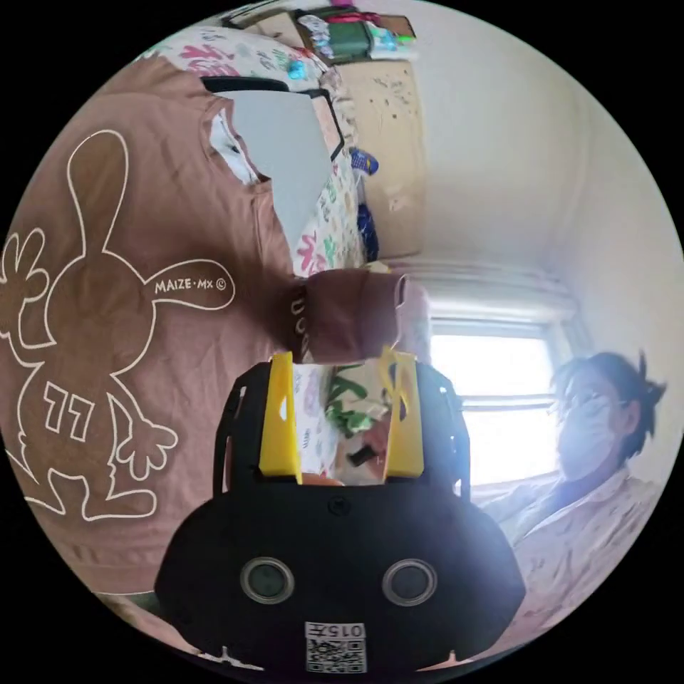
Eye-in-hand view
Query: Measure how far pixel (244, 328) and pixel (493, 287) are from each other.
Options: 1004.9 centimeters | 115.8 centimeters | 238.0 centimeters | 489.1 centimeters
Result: 238.0 centimeters
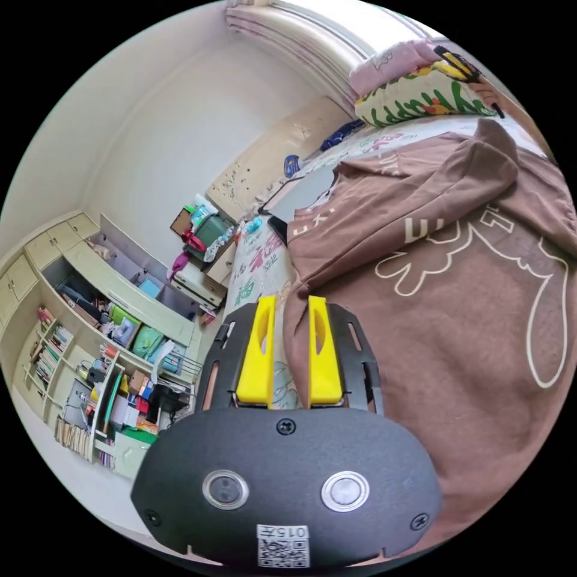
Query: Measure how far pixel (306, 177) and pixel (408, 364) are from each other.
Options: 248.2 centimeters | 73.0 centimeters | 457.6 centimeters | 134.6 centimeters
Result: 134.6 centimeters
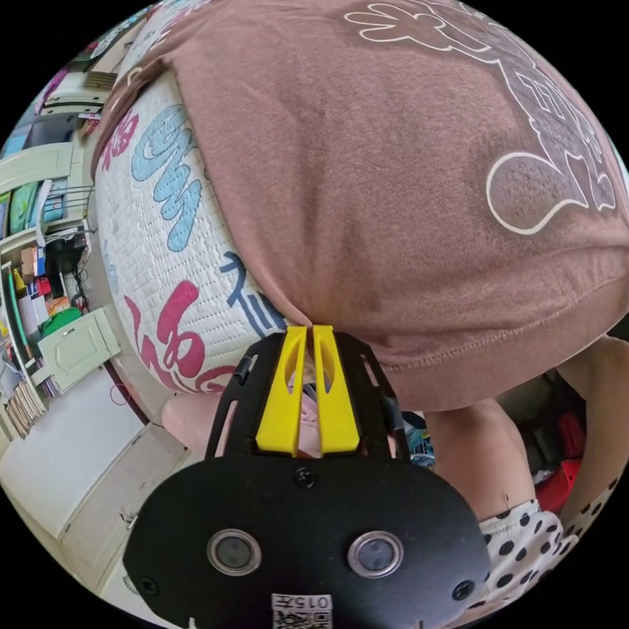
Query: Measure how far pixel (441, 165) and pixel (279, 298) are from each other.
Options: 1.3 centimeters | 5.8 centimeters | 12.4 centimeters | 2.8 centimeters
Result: 12.4 centimeters
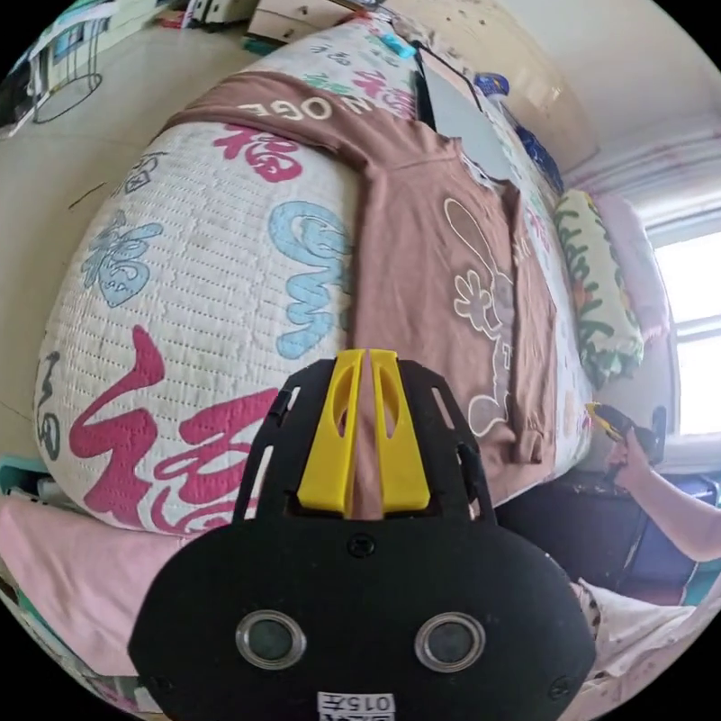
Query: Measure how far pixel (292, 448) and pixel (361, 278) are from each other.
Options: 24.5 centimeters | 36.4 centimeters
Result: 24.5 centimeters
